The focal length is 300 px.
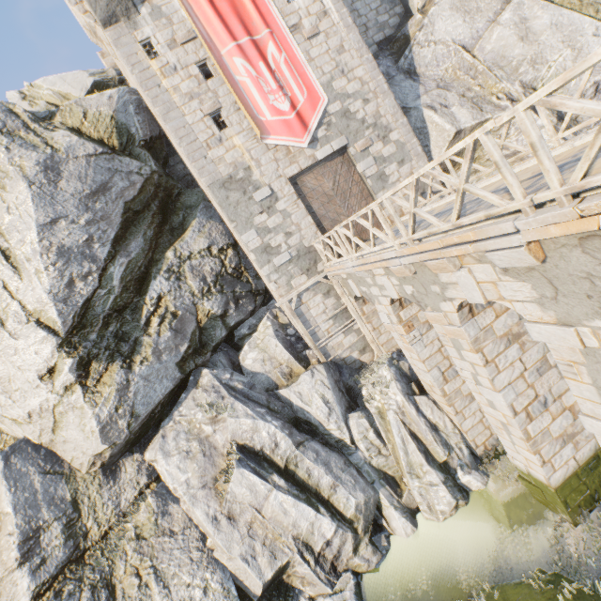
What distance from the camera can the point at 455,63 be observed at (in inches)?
556

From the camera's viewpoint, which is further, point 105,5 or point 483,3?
point 483,3

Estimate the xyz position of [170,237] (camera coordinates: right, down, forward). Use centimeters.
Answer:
(-574, -280, 1326)

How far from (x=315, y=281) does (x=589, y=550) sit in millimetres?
10612

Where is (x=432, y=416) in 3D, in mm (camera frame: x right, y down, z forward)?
(4703, 4134, 10711)

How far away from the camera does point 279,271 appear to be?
12.5 metres

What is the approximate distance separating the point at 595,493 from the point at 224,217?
1423cm

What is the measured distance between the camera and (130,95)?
42.1 ft

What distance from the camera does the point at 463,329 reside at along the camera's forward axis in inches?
261

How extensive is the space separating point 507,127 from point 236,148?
358 inches

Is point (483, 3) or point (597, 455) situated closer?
point (597, 455)

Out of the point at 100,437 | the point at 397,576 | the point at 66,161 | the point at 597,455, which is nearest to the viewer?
the point at 597,455

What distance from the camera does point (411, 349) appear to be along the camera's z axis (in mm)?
9898

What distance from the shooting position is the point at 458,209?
14.8 ft

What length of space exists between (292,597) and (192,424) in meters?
6.40

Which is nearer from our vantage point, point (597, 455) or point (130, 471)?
point (597, 455)

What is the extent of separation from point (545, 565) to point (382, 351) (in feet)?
24.9

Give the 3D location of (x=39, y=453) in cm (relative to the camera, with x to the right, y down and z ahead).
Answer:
(-1012, 593, 1167)

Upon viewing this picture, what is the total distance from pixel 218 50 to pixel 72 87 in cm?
787

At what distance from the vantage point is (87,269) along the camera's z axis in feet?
35.7

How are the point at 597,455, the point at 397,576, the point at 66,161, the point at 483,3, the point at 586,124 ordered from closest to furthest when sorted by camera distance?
1. the point at 586,124
2. the point at 597,455
3. the point at 397,576
4. the point at 66,161
5. the point at 483,3

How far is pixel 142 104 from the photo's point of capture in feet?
42.7

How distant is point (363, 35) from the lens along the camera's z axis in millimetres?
15883
